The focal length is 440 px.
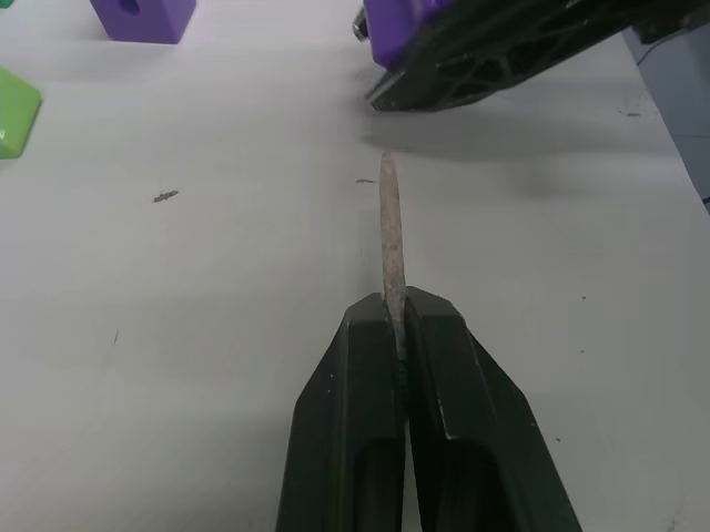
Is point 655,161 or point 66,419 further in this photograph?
point 655,161

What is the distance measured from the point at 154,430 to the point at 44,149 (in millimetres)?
108

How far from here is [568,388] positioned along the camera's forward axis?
104mm

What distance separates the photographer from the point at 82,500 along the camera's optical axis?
9.4 centimetres

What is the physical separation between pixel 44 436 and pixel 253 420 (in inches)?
1.92

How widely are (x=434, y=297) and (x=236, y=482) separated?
0.059 meters

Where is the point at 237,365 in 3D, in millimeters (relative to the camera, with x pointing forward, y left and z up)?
(107, 29, -25)

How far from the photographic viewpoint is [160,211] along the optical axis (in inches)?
5.18

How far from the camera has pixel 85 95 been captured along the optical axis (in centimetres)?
15.9

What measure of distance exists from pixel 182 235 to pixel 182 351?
36mm

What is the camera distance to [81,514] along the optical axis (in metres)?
0.092

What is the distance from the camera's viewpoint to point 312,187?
0.134 metres

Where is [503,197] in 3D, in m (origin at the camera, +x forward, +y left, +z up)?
(0.132, -0.044, 0.020)

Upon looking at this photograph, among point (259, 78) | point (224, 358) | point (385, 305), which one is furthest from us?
point (259, 78)

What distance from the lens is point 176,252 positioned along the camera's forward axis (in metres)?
0.124

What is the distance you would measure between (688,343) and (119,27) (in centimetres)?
21.7

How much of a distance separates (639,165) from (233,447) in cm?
14.6

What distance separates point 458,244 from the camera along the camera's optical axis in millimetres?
124

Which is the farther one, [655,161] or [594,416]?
[655,161]

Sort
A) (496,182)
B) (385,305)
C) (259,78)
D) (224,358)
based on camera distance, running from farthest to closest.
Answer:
(259,78), (496,182), (224,358), (385,305)

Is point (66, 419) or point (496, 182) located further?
point (496, 182)

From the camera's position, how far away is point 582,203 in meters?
0.132

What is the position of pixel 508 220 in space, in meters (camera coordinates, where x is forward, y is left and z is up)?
(0.128, -0.045, 0.013)
